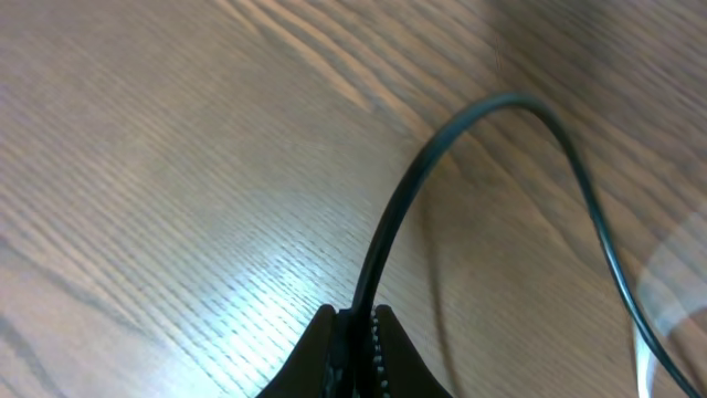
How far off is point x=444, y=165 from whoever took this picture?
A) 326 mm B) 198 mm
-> B
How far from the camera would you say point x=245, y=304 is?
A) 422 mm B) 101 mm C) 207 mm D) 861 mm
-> C
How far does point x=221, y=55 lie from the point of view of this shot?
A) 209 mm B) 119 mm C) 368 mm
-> A
